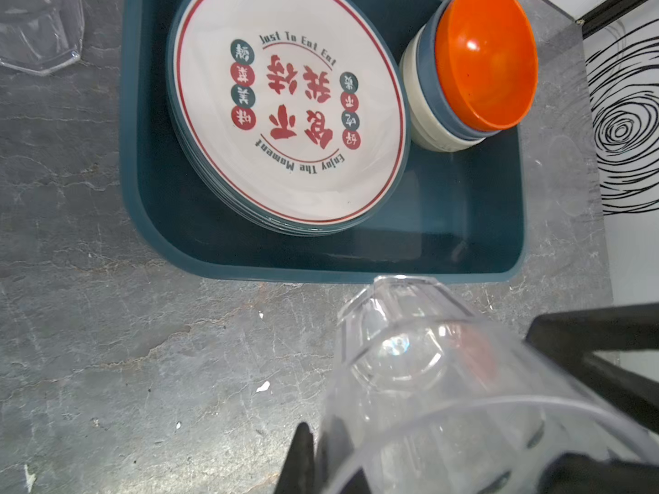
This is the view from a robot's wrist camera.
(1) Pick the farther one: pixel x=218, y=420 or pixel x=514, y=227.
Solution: pixel x=514, y=227
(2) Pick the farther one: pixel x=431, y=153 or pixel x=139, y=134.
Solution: pixel x=431, y=153
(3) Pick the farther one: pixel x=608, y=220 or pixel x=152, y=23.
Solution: pixel x=608, y=220
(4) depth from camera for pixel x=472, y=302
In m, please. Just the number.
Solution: 0.375
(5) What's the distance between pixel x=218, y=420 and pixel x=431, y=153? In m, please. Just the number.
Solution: 0.333
